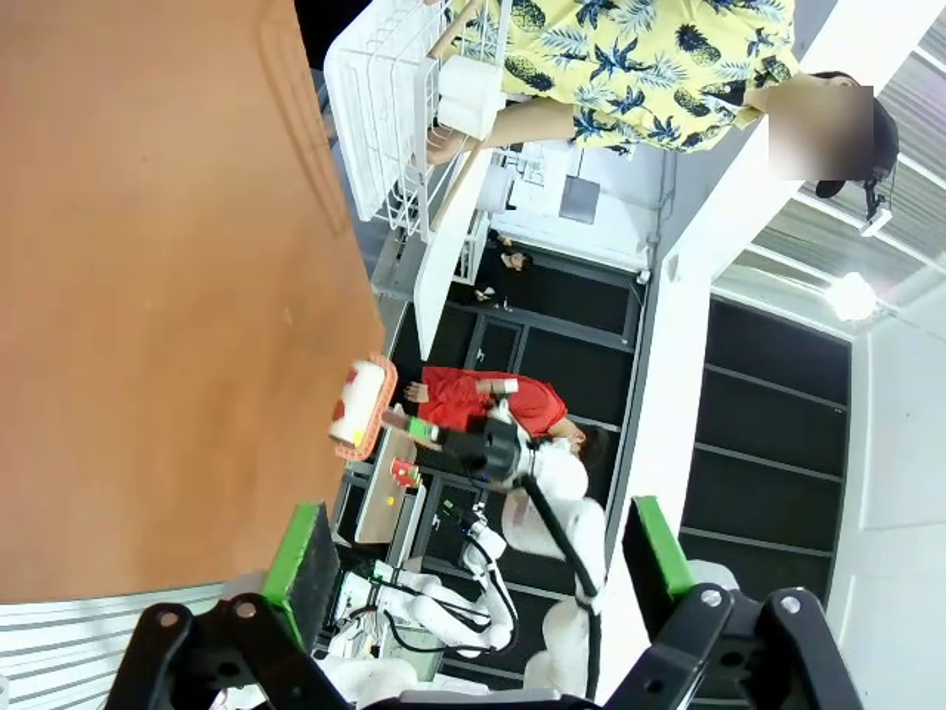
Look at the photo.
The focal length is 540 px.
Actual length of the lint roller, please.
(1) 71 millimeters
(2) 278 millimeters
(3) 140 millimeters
(3)
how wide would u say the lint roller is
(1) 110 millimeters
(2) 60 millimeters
(2)
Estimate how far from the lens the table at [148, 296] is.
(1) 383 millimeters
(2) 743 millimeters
(1)
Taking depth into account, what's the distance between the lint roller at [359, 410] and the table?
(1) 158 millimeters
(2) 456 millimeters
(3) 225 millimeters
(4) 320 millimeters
(4)
